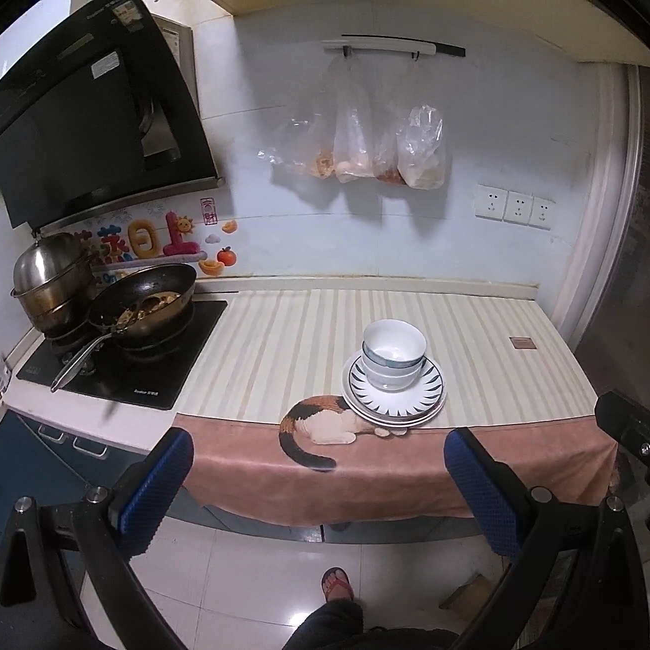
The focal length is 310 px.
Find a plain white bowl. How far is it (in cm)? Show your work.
Position in the image: (391, 344)
Opposite edges: (362, 344), (426, 344)
Size in pixels = 426 - 362 = 64 px
Physical size ≈ 11.6 cm
Distance from the camera = focal length * physical size / size in pixels = 310 * 11.6 / 64 = 56.2 cm
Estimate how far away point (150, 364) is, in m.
0.670
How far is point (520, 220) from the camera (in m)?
0.677
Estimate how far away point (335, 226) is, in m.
0.791
